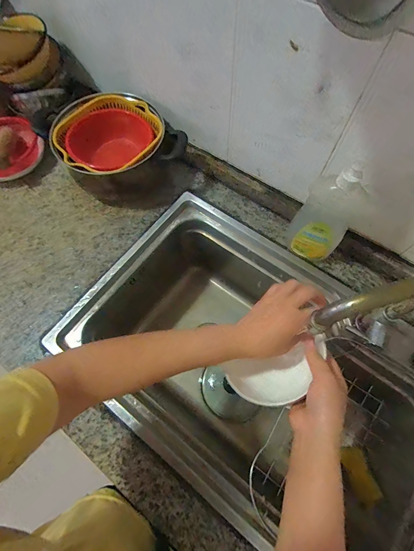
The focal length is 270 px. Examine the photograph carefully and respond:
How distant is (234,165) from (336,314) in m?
0.464

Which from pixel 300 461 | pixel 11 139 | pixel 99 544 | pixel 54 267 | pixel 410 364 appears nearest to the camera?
pixel 300 461

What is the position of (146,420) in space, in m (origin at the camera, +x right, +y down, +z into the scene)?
(-0.106, 0.253, 0.473)

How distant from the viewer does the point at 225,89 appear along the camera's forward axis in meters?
0.494

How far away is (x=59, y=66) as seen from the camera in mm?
643

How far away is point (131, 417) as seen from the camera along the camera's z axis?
1.515ft

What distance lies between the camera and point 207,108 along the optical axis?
1.810 ft

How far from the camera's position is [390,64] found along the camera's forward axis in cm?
31.6

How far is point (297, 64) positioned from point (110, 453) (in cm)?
65.9

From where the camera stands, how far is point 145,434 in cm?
46.8

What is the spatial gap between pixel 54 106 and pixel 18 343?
0.584 m

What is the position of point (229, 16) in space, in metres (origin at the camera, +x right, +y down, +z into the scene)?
(0.032, -0.369, 0.386)

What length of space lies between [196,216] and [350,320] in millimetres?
393

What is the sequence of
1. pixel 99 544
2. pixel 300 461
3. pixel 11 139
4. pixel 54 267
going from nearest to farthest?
pixel 300 461, pixel 99 544, pixel 54 267, pixel 11 139

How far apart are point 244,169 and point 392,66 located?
32.1 cm

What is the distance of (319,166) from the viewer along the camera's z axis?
48.1 centimetres

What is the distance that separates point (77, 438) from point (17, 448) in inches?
11.06

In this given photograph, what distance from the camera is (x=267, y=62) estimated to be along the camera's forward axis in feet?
1.333

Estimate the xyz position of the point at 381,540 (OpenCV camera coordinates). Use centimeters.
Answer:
(26.9, 40.8, 41.8)

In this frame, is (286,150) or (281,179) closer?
(286,150)

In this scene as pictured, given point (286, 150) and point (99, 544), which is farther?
point (286, 150)

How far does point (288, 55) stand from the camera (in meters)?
0.376

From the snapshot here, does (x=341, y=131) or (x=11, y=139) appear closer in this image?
(x=341, y=131)
